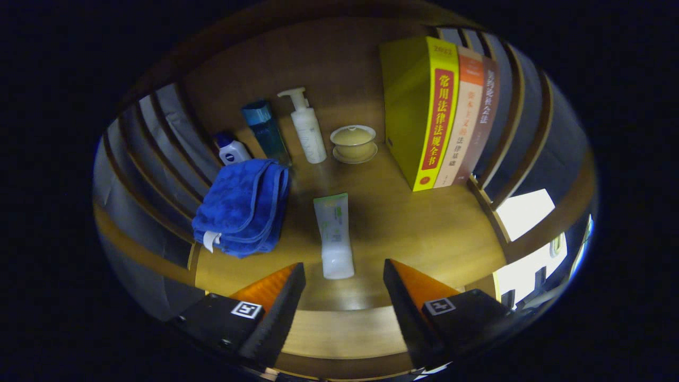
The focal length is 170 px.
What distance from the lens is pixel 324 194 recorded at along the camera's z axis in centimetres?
29.9

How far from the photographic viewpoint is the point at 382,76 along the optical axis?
236 mm

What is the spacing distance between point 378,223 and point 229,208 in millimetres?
223

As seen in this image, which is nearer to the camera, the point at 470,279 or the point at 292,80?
the point at 470,279

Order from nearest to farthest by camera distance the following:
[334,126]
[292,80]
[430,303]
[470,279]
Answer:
[430,303]
[470,279]
[292,80]
[334,126]

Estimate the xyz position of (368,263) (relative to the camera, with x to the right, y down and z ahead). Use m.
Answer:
(0.032, 0.100, 0.216)

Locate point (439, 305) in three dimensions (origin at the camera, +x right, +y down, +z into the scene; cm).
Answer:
(4.8, 6.2, 6.0)

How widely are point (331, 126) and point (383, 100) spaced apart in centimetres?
12.4

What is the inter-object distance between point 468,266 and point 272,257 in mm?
290

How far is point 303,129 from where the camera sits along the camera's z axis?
0.951 ft

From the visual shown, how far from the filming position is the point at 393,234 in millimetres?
237

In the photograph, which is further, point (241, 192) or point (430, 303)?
point (241, 192)

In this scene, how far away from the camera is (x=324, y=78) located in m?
0.235

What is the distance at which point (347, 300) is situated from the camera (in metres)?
0.187

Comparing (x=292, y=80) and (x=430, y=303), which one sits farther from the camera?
(x=292, y=80)

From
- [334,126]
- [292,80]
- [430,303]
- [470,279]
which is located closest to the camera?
[430,303]

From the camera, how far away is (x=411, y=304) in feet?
0.241

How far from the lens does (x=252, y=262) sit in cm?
23.1

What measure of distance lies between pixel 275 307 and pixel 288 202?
24.1cm

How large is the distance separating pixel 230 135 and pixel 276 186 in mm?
217

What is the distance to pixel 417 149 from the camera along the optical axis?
8.68 inches

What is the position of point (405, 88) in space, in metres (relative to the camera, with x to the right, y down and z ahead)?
(0.084, -0.174, 0.185)

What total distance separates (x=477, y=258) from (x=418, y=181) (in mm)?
169
